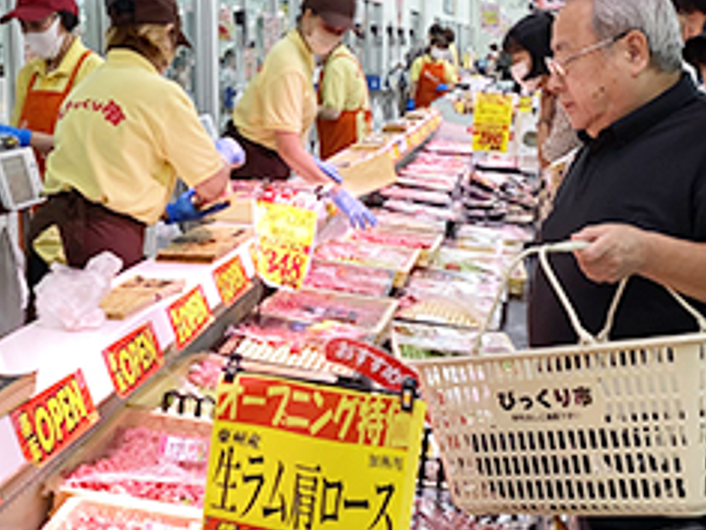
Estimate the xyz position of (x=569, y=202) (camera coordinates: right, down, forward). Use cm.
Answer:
(42, -12, 246)

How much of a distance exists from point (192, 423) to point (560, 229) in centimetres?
105

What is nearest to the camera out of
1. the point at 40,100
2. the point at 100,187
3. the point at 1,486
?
the point at 1,486

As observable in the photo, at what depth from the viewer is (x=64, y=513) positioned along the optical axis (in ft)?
7.97

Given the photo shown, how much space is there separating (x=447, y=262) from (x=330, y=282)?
105 centimetres

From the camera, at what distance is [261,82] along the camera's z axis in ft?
20.7

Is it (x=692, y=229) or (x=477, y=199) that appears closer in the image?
(x=692, y=229)

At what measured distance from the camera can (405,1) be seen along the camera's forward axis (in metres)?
27.7

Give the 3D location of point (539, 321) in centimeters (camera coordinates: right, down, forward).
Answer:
(36, 11, 242)

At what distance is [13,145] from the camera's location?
547 centimetres

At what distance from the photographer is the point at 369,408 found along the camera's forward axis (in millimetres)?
1583

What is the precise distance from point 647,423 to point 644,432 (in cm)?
2

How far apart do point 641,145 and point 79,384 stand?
47.2 inches

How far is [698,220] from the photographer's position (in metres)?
2.24

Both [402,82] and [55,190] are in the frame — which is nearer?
[55,190]

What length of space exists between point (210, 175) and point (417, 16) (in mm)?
26670

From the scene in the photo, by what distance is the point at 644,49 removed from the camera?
2.29 metres

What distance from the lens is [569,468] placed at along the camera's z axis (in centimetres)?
178

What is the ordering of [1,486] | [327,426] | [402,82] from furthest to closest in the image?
[402,82], [1,486], [327,426]

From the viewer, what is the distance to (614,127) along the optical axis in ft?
7.68

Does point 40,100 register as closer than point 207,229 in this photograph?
No

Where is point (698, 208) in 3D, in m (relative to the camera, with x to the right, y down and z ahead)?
(0.61, -0.10, 2.24)

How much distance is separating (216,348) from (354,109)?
5.00m
